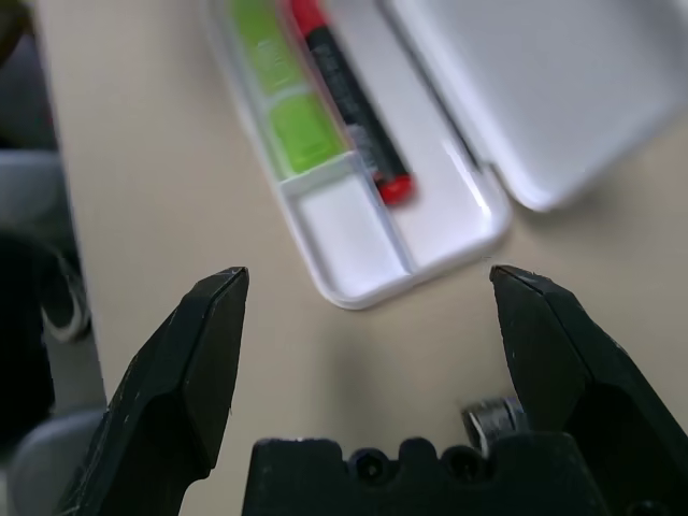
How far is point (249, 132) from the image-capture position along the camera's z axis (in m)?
0.212

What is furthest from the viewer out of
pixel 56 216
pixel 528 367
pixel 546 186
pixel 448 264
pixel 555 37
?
pixel 56 216

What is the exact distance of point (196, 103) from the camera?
22.1cm

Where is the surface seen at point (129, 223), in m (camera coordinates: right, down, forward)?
(-0.102, -0.017, 0.208)

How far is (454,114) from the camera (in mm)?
188

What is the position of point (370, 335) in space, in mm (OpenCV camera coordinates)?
(14, 33, 181)

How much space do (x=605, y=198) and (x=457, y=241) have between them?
0.229ft

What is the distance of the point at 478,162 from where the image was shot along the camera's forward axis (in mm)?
182

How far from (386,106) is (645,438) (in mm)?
168

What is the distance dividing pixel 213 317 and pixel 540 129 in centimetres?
13.0

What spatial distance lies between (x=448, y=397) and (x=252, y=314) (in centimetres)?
9.1

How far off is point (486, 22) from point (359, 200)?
0.085 meters

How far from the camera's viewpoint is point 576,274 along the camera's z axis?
0.577ft

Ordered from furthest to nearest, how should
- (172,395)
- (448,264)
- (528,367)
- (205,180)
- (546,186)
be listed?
(205,180)
(448,264)
(546,186)
(528,367)
(172,395)

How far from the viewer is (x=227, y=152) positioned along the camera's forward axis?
211 millimetres

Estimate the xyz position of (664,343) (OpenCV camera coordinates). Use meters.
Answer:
(0.129, 0.034, 0.164)

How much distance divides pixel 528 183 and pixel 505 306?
0.243 ft

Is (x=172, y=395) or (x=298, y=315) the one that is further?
(x=298, y=315)

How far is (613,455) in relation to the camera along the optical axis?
0.074 m

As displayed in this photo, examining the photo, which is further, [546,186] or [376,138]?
[376,138]

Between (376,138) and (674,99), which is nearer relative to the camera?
(674,99)

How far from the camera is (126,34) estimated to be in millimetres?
237

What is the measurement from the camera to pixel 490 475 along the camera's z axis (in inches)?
2.30
